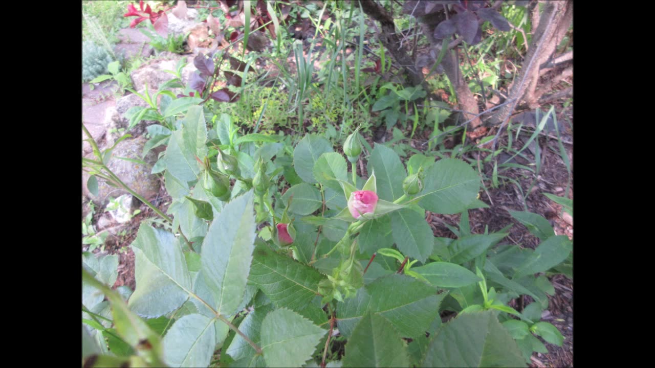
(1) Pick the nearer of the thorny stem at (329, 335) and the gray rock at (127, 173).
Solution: the thorny stem
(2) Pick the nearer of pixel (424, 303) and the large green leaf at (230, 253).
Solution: the large green leaf at (230, 253)
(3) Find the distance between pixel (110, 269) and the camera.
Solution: 373 mm
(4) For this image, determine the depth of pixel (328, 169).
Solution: 347 mm
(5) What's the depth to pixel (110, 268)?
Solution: 373 mm
